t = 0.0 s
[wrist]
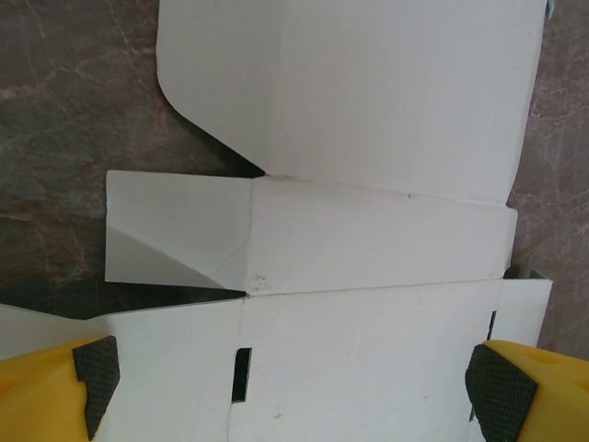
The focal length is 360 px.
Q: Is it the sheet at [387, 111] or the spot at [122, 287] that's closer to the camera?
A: spot at [122, 287]
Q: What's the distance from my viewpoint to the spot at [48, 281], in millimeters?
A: 109
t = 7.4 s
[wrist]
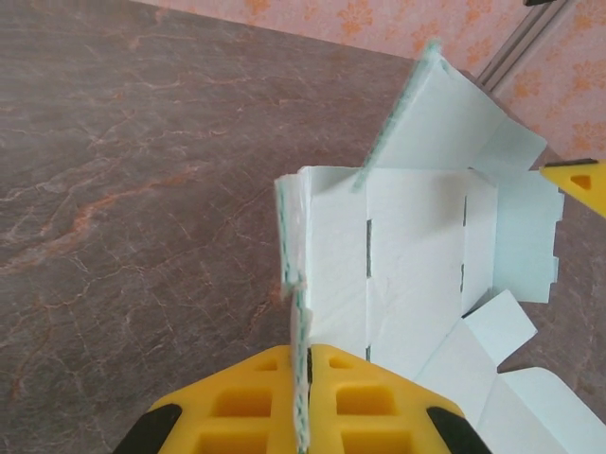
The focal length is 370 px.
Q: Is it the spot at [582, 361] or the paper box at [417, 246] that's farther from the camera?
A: spot at [582, 361]
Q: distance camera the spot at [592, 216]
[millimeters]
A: 473
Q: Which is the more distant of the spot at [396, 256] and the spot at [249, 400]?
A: spot at [396, 256]
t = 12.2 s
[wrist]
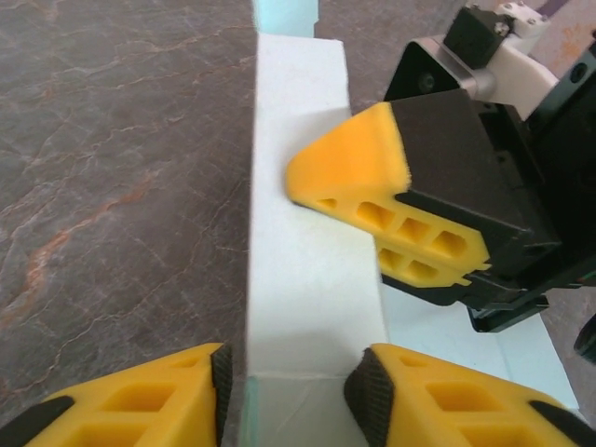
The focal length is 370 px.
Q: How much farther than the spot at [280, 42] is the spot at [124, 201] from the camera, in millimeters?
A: 43
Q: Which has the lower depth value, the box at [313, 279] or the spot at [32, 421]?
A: spot at [32, 421]
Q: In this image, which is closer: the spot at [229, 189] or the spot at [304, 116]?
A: spot at [304, 116]
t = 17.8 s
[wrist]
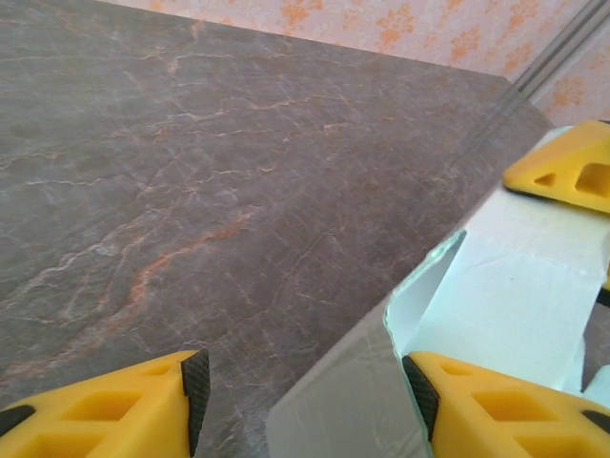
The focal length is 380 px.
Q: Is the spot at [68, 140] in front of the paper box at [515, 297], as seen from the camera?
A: nope
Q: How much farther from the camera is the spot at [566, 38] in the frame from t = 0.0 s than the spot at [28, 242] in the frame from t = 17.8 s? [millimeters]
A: 42
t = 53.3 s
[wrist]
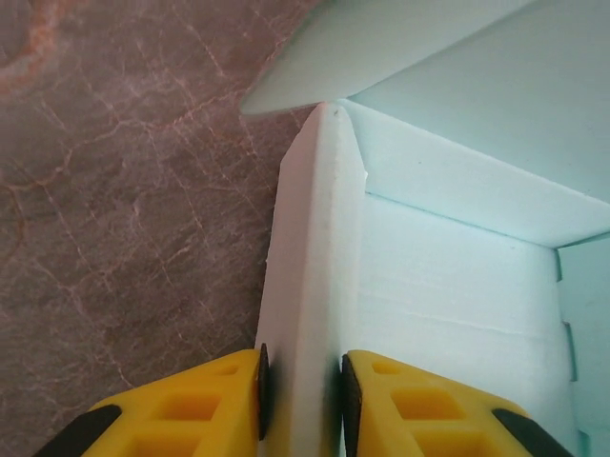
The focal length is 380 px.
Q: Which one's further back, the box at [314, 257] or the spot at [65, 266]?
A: spot at [65, 266]
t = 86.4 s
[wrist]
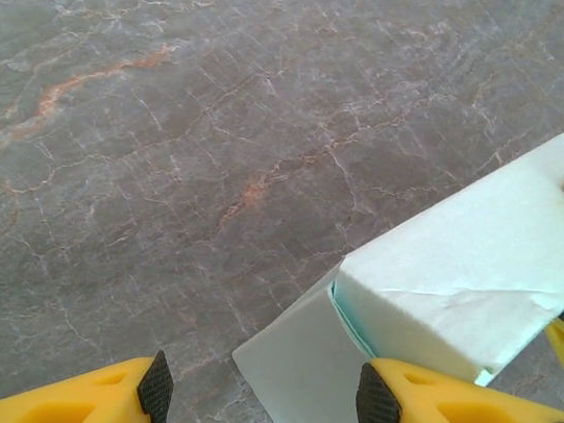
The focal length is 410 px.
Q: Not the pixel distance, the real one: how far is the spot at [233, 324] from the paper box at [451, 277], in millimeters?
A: 115
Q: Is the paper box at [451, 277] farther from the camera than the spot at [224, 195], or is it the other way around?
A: spot at [224, 195]
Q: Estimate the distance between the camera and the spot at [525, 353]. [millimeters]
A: 240
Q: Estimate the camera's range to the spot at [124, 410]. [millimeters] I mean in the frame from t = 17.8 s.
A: 71
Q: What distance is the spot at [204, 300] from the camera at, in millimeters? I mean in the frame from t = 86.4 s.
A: 187
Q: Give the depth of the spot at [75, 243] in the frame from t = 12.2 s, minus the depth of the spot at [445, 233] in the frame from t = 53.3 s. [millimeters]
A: 28
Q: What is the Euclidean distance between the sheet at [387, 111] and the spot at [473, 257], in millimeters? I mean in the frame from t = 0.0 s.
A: 94
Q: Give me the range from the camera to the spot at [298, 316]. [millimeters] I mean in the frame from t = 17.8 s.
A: 211
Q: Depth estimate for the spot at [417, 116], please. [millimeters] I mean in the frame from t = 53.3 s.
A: 102
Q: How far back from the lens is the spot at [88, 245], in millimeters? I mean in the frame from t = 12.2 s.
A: 183
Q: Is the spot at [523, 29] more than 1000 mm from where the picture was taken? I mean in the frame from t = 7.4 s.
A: nope
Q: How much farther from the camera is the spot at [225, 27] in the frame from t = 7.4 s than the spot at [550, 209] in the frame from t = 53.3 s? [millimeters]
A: 269
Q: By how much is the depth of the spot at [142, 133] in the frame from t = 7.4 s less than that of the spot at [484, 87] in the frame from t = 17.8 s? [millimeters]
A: 315
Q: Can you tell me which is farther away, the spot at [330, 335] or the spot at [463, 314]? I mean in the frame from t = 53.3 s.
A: spot at [463, 314]
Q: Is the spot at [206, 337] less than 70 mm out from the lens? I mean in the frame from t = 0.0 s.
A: nope
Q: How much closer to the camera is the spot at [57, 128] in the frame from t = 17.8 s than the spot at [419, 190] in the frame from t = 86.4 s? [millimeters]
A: 43
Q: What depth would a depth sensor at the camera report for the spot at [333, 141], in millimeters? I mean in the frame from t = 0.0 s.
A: 141
